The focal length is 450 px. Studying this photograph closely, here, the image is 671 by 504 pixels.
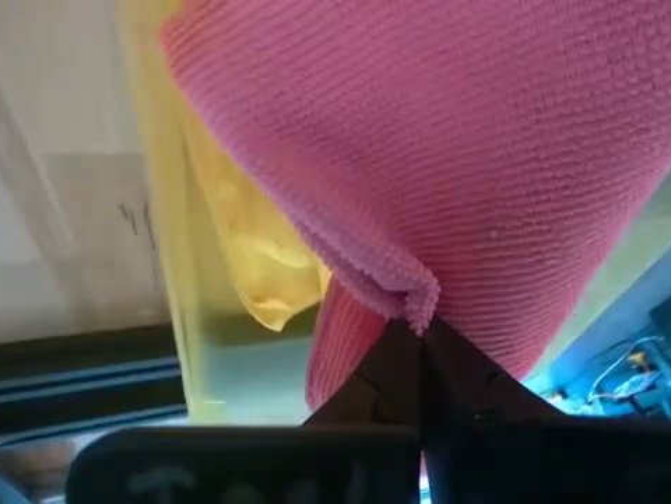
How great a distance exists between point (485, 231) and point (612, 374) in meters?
3.97

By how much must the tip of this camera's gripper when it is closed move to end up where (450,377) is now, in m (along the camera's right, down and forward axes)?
(0.001, 0.001, -0.037)

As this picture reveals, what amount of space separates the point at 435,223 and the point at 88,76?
11.5 cm

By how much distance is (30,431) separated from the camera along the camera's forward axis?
0.830ft

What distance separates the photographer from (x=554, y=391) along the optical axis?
345.6 cm

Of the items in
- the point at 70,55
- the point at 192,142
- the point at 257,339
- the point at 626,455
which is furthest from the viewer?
the point at 257,339

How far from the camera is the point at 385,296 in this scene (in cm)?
10.7

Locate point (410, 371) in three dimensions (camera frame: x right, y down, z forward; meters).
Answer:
(0.012, 0.020, 0.074)

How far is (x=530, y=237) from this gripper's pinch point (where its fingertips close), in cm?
4.0

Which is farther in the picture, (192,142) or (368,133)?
(192,142)

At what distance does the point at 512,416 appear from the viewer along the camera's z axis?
59 millimetres

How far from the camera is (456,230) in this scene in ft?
0.36

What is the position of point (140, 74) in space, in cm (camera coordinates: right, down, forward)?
(-6.1, -5.5, 14.5)

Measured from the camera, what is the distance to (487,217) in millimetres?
111

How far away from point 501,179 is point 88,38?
0.12 meters

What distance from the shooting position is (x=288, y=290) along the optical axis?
21.3 cm

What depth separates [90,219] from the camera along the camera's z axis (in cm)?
18.4

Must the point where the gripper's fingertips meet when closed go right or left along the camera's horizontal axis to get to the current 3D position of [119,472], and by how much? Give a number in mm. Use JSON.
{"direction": "left", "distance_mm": 34}

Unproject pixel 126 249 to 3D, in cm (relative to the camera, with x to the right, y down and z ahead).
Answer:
(-9.0, -0.1, 20.1)

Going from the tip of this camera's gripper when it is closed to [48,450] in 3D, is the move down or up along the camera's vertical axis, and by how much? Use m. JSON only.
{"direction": "down", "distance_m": 0.100}

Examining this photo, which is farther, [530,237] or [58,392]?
[58,392]

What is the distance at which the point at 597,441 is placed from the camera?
3.4 centimetres

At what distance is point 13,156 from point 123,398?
152 mm

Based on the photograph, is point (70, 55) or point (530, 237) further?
point (70, 55)

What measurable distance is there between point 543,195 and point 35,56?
0.15m

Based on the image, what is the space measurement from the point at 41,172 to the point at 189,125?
5.5 centimetres

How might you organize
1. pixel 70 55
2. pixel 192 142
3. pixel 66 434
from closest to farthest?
pixel 70 55 < pixel 192 142 < pixel 66 434
